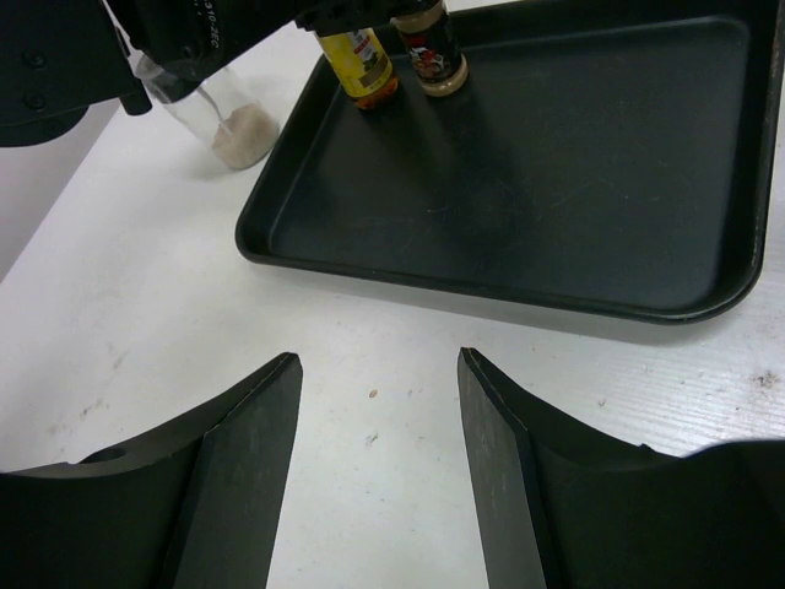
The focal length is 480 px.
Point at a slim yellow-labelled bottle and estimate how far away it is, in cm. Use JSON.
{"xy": [356, 54], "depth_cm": 36.5}
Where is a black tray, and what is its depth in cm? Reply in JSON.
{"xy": [593, 177], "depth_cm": 29.5}
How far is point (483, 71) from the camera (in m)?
0.374
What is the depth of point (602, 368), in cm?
24.8
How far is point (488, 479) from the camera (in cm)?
10.4
